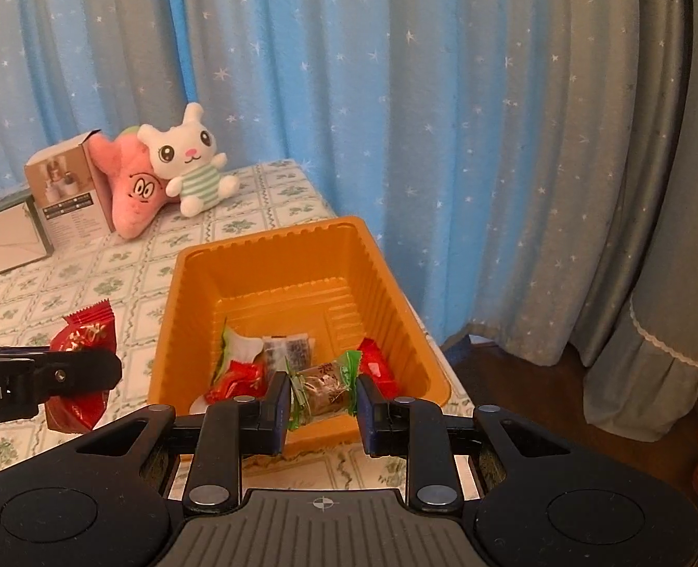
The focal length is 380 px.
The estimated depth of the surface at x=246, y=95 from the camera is 738 mm.
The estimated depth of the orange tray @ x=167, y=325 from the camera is 324 mm.
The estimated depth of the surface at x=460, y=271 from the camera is 1131 mm.
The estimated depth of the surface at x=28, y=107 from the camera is 691 mm.
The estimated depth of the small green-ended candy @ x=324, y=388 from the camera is 140 mm.
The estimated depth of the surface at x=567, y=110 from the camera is 805 mm.
